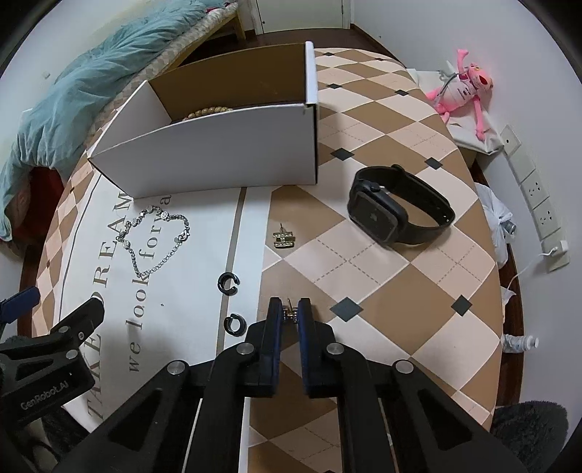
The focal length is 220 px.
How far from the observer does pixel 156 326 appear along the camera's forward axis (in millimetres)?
135

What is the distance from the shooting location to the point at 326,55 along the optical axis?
9.82 inches

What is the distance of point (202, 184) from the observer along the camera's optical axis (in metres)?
0.164

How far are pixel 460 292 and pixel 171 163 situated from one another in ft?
0.728

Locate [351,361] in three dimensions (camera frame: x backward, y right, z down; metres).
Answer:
(-0.070, 0.022, 0.040)

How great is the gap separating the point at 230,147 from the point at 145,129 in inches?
5.60

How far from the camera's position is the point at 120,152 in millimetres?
117

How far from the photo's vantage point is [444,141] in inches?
6.47

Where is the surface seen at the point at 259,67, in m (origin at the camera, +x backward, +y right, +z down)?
(-0.162, -0.028, -0.172)

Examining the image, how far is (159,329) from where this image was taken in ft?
0.442

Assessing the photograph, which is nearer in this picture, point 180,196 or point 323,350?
point 323,350

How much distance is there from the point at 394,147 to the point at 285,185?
10.3cm

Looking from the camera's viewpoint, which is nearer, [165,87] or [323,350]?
[323,350]

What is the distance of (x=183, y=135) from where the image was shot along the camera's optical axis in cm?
11.2

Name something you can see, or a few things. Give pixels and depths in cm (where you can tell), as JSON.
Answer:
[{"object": "small gold stud earring", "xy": [290, 310], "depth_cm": 13.1}, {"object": "white cardboard box", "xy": [218, 153], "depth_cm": 13.1}, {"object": "silver chain bracelet", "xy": [155, 238]}]

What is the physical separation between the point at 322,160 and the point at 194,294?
0.456ft

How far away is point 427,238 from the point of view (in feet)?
0.415

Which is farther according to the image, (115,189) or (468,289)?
(115,189)
